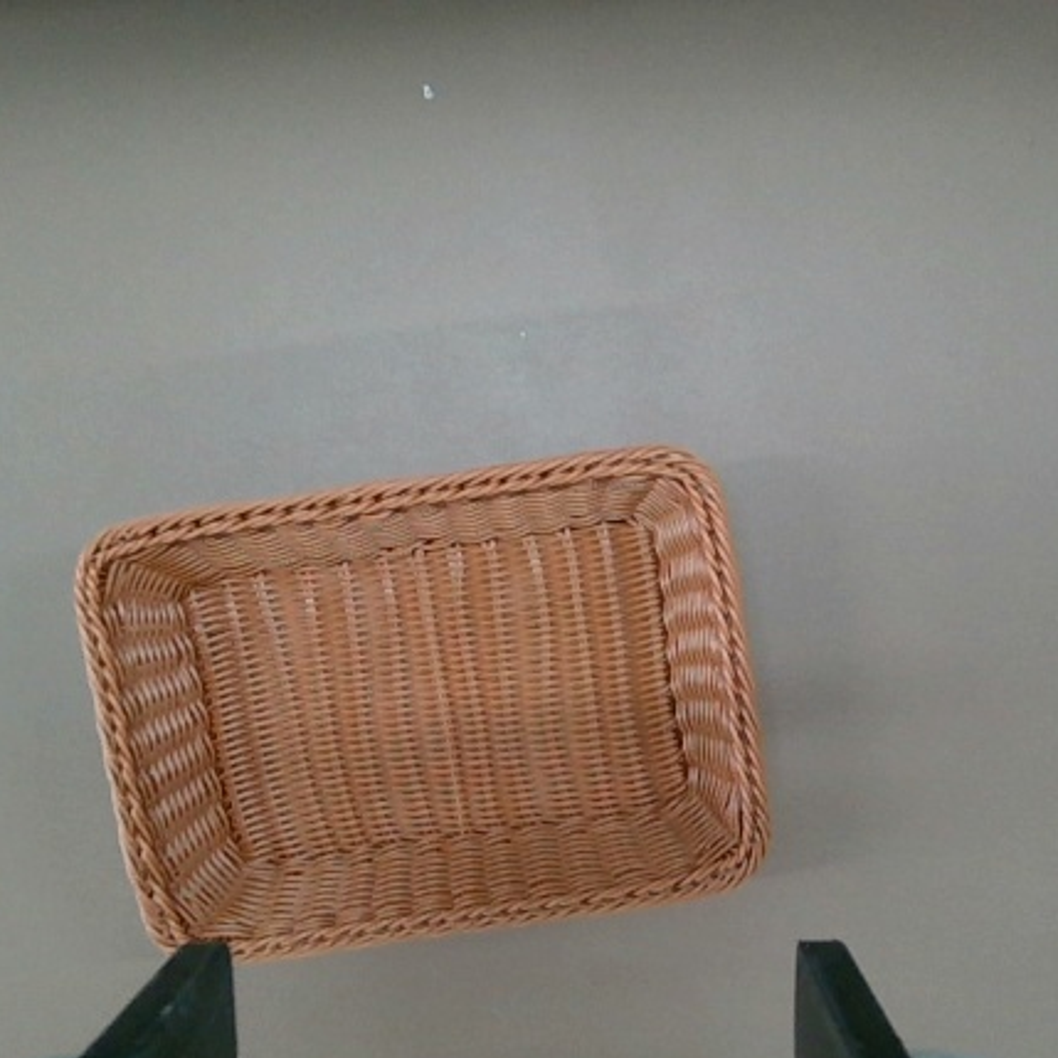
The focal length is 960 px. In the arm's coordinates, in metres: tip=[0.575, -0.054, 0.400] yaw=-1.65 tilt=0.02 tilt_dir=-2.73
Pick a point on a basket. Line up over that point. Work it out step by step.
Basket: at (151, 741)
Going straight down, the gripper lands at: (552, 636)
Error right in the image ≈ -0.217 m
Error up in the image ≈ -0.045 m
Image right, in the arm's axes = (cos(yaw), sin(yaw)) = (cos(-1.65), sin(-1.65)) = (-0.079, -0.997)
Image up, in the arm's axes = (-sin(yaw), cos(yaw)) = (0.997, -0.079)
Move = error right * image right + error up * image up = -0.217 * (-0.079, -0.997) + (-0.045) * (0.997, -0.079) = (-0.028, 0.220) m
New position = tip + move = (0.575, -0.054) + (-0.028, 0.220) = (0.547, 0.166) m
Distance to move = sqrt((-0.028)^2 + 0.220^2) = 0.222 m
Lined up to begin with (within 0.02 m)? 0.222 >= 0.02, so no
